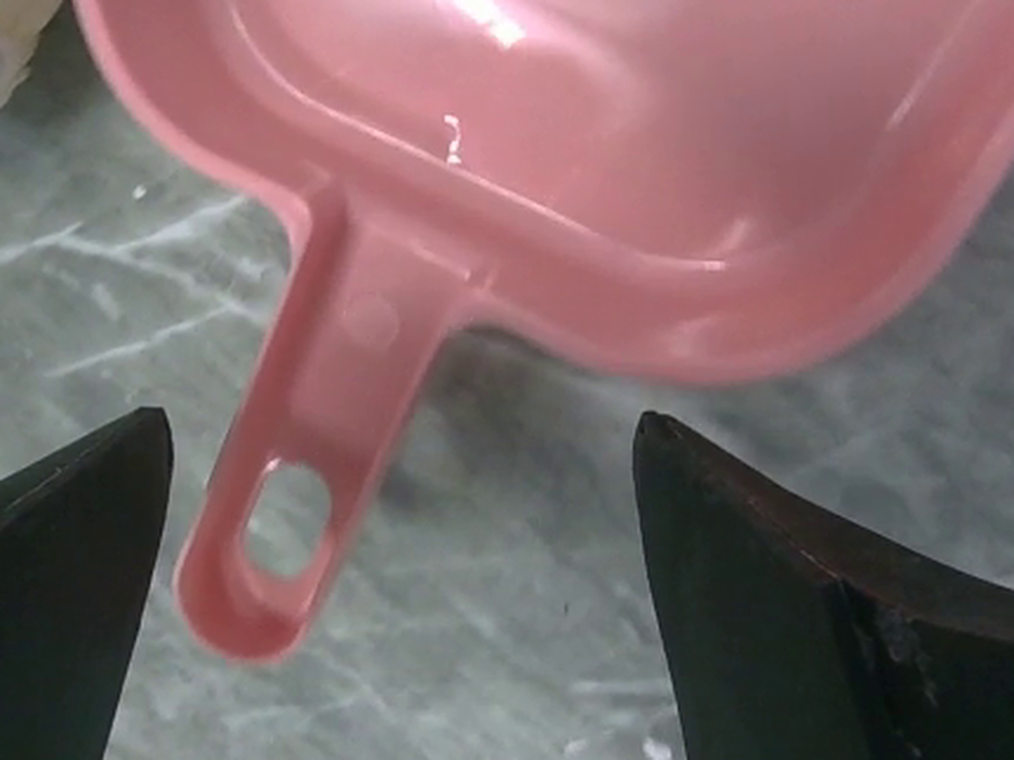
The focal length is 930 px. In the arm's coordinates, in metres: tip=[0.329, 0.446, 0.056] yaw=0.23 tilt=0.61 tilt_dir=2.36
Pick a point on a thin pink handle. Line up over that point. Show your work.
Thin pink handle: at (358, 332)
Where the gripper would land: (399, 428)
Offset right in the image ≈ -0.008 m
Offset up in the image ≈ 0.014 m
Image right, in the arm's axes = (cos(yaw), sin(yaw)) = (cos(0.23), sin(0.23)) = (0.974, 0.228)
Image up, in the arm's axes = (-sin(yaw), cos(yaw)) = (-0.228, 0.974)
Move = offset right * image right + offset up * image up = -0.008 * (0.974, 0.228) + 0.014 * (-0.228, 0.974) = (-0.011, 0.012) m
Goal = tip + move = (0.329, 0.446) + (-0.011, 0.012) = (0.318, 0.458) m
Distance to move = sqrt((-0.011)^2 + 0.012^2) = 0.016 m
Already lined up (within 0.02 m)? 0.016 < 0.02, so yes
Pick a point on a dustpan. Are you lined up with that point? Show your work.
Dustpan: at (641, 62)
Where the gripper would land: (399, 428)
Offset right in the image ≈ 0.029 m
Offset up in the image ≈ 0.055 m
Image right, in the arm's axes = (cos(yaw), sin(yaw)) = (cos(0.23), sin(0.23)) = (0.974, 0.228)
Image up, in the arm's axes = (-sin(yaw), cos(yaw)) = (-0.228, 0.974)
Move = offset right * image right + offset up * image up = 0.029 * (0.974, 0.228) + 0.055 * (-0.228, 0.974) = (0.016, 0.060) m
Goal = tip + move = (0.329, 0.446) + (0.016, 0.060) = (0.345, 0.506) m
Distance to move = sqrt(0.016^2 + 0.060^2) = 0.062 m
Lined up (within 0.02 m)? 0.062 >= 0.02, so no
